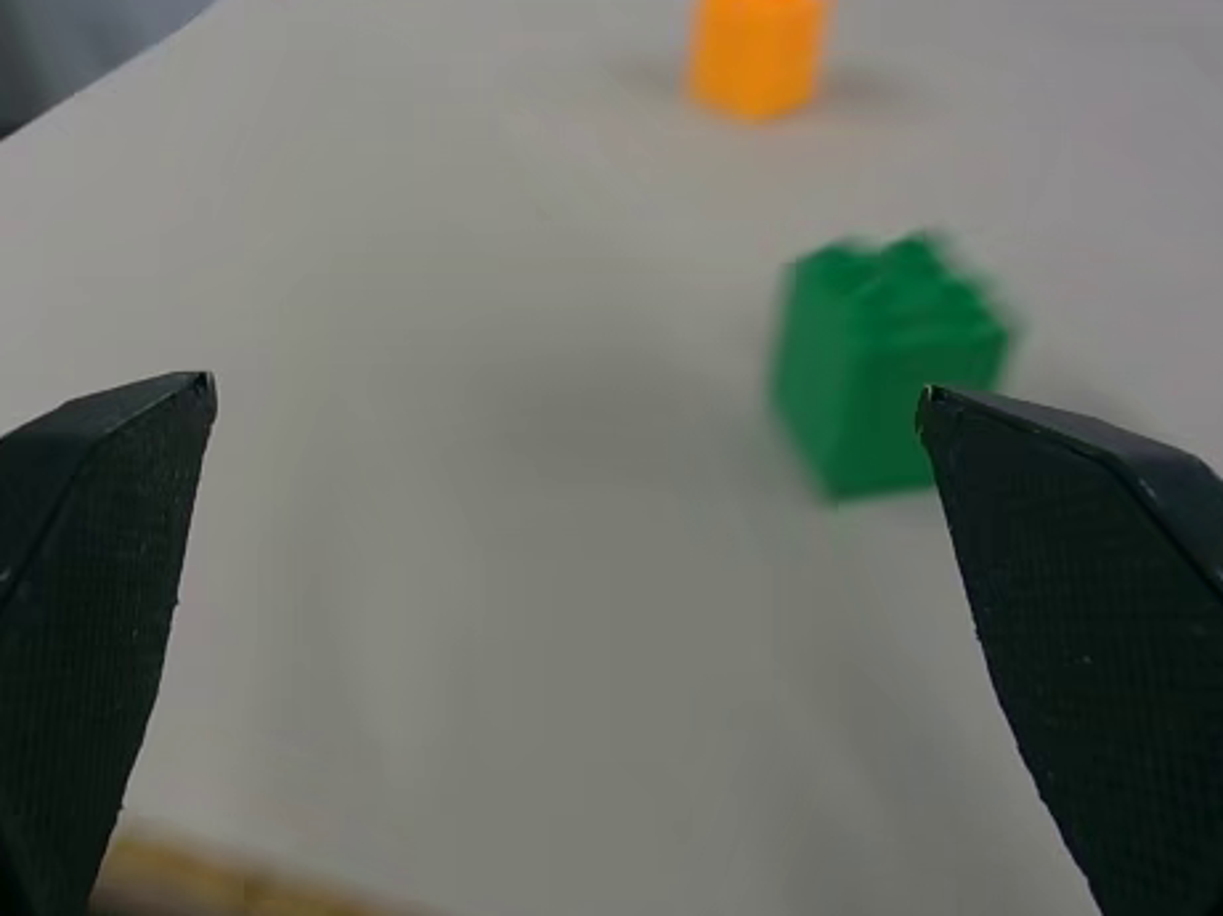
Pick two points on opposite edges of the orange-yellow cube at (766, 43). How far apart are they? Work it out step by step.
True size ≈ 4.7 cm
Edges: (692, 30), (820, 53)
Size in the image = √((820 - 692)² + (53 - 30)²) = 130 px
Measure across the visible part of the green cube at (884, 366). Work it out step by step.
True size ≈ 5.1 cm
Edges: (773, 378), (1005, 353)
Size in the image = √((1005 - 773)² + (378 - 353)²) = 233 px
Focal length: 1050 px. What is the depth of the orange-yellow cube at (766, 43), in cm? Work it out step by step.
Depth = focal length · true size / size in the image = 1050 · 4.7 / 130 = 38.0 cm
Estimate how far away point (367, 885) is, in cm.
16.8
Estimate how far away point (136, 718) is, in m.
0.080
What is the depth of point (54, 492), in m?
0.070
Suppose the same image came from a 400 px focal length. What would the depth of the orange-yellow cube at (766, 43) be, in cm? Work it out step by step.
Depth = focal length · true size / size in the image = 400 · 4.7 / 130 = 14.5 cm
